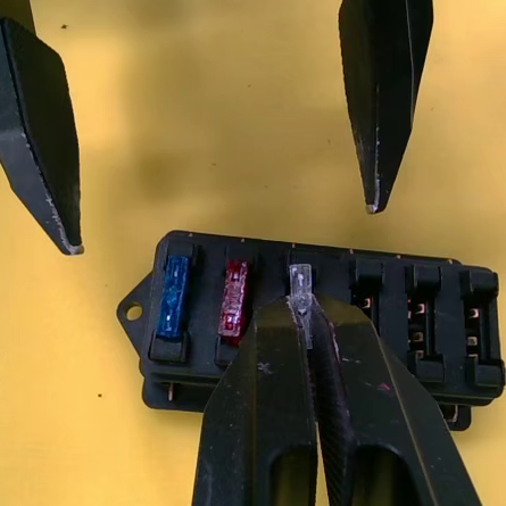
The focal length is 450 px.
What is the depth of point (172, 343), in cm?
11.4
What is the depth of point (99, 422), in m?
0.127
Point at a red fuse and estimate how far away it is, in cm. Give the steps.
Pixel: (234, 301)
Edges: (230, 342), (239, 259)
Size in the image = √((239 - 230)² + (342 - 259)²) = 83 px
Actual size ≈ 2.2 cm
Distance = focal length · actual size / size in the image = 450 · 2.2 / 83 = 11.9 cm
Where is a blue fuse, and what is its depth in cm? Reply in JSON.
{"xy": [175, 304], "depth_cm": 11.6}
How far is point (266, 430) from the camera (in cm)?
5.9
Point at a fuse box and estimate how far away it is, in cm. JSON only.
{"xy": [334, 273], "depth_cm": 12.6}
